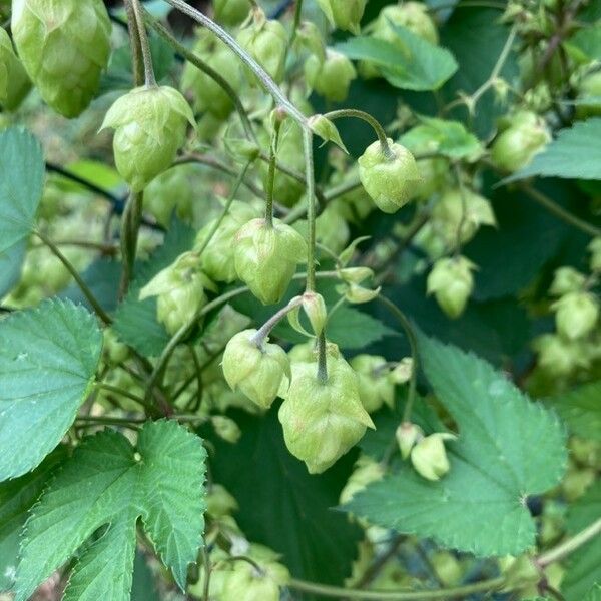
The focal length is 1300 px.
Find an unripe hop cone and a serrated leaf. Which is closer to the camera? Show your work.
Unripe hop cone: at (147, 132), depth ≈ 33.4 cm
Serrated leaf: at (477, 461), depth ≈ 40.4 cm
Depths: 33.4 < 40.4
Closer: unripe hop cone
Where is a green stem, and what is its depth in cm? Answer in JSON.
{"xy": [397, 595], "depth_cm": 39.4}
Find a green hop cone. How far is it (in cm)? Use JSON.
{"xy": [323, 413], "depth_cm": 32.5}
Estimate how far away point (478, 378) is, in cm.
41.8
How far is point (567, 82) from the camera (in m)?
0.495
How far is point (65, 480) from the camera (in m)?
0.358
